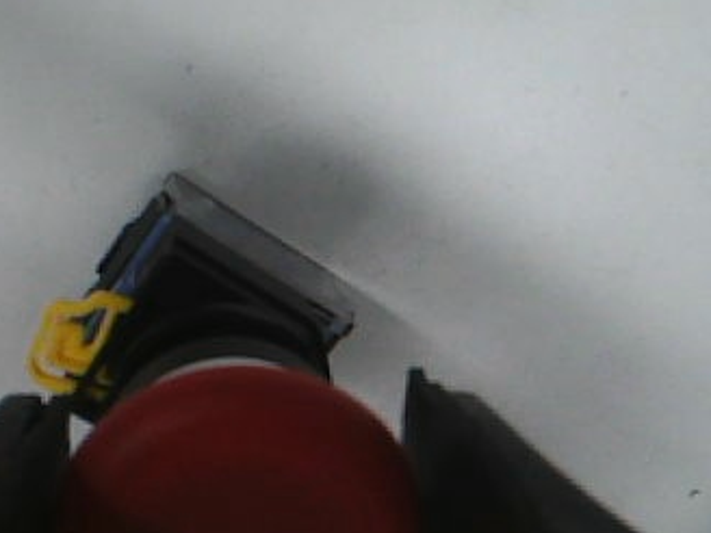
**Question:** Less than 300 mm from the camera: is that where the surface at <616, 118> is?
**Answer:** Yes

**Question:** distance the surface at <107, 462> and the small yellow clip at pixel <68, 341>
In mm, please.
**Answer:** 52

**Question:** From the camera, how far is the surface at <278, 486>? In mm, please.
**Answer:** 107

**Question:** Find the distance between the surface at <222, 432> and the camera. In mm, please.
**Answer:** 105

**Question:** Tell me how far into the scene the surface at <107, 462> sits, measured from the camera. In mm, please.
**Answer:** 105

